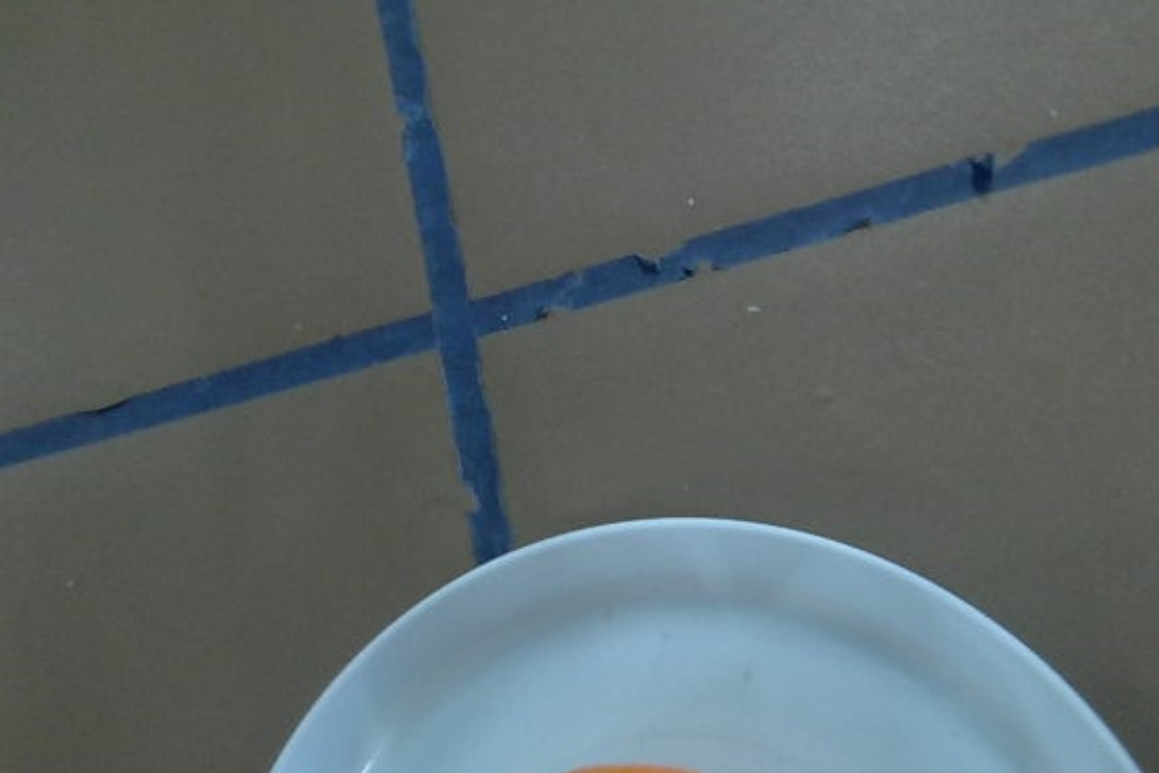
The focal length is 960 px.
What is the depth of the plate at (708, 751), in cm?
18.2
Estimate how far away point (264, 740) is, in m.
0.220
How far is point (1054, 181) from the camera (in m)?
0.212
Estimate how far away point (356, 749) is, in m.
0.204
